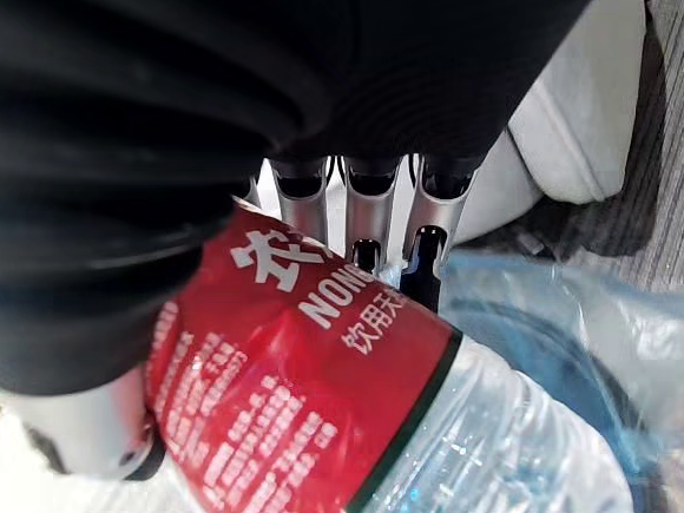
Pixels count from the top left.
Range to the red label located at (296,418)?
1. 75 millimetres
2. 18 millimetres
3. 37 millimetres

1

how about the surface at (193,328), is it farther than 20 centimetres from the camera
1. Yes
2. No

2

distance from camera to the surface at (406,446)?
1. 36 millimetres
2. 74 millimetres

2

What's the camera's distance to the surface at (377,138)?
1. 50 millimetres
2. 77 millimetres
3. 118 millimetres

2

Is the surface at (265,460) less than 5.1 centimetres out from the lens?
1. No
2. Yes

1

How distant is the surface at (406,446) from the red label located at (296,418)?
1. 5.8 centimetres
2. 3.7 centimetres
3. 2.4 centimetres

3

